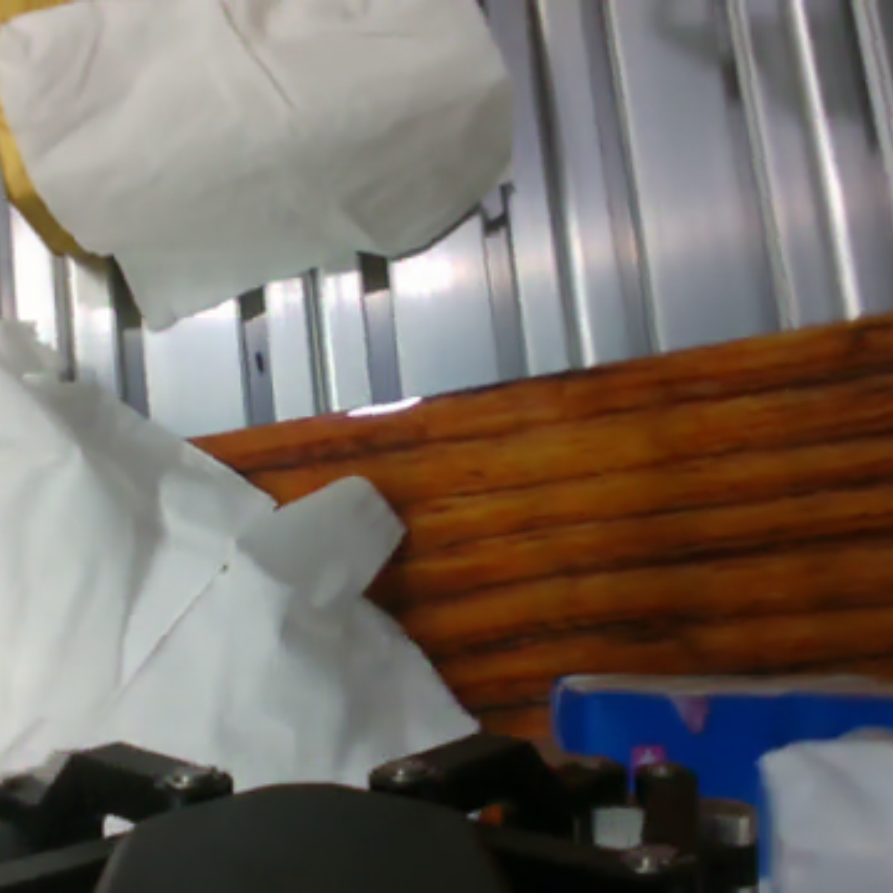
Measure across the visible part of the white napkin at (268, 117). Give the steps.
Actual size ≈ 12.8 cm
Opposite edges: (38, 188), (493, 49)
Apparent size = sqrt((493 - 38)^2 + (188 - 49)^2) = 476 px
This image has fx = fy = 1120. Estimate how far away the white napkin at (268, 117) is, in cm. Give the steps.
Depth = focal length * actual size / apparent size = 1120 * 12.8 / 476 = 30.1 cm
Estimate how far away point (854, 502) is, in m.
0.328
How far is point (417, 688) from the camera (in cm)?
31.4
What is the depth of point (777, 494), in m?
0.330
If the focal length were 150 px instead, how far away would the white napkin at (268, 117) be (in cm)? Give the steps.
Depth = focal length * actual size / apparent size = 150 * 12.8 / 476 = 4.0 cm
